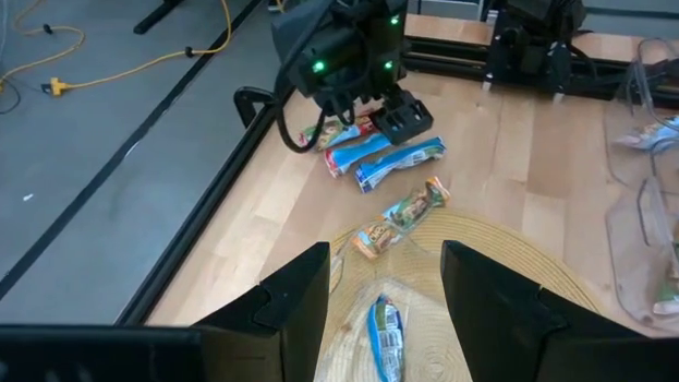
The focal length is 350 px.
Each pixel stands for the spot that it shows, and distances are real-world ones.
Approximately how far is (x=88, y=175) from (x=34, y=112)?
76.9 cm

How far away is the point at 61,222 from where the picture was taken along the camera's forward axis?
1648mm

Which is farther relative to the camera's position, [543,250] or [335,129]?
[335,129]

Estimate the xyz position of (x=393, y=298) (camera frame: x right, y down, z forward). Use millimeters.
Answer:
(60, 119, 387)

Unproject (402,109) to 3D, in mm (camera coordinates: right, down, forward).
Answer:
(73, -93, 405)

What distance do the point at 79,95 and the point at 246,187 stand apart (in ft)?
7.69

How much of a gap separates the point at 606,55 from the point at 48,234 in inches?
82.67

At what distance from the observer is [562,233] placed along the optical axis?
1.369ft

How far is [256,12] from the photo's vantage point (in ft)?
8.48

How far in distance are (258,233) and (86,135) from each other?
204.3 cm

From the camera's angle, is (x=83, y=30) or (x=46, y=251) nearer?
(x=46, y=251)

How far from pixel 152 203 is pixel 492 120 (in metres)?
1.58

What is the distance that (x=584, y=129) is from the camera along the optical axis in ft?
1.67

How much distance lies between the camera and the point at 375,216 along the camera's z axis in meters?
0.45

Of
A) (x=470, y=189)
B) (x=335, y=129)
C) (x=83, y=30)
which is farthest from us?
(x=83, y=30)

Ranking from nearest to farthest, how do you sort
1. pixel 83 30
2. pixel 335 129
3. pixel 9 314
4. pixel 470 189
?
pixel 470 189
pixel 335 129
pixel 9 314
pixel 83 30

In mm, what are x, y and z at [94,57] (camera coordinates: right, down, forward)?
(-1690, -921, 2443)

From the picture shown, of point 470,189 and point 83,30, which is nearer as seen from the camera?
point 470,189

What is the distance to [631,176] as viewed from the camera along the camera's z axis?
17.69 inches

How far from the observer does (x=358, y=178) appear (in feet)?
1.57

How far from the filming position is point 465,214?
1.450ft

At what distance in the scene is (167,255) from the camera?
1.401 ft

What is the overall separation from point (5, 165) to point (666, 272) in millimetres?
2632
